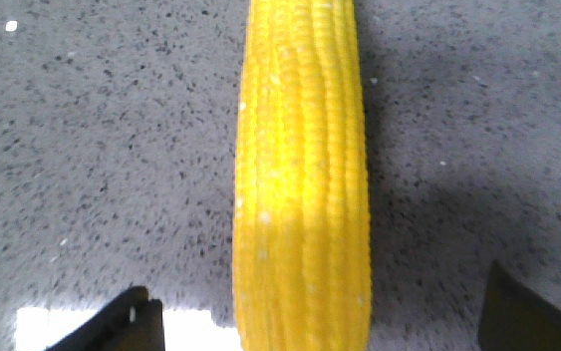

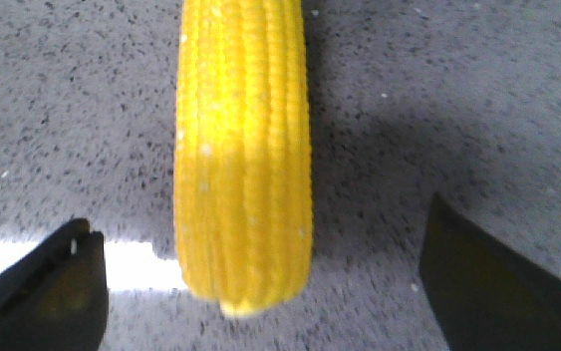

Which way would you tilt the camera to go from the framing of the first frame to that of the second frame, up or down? down
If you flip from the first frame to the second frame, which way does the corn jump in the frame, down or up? up
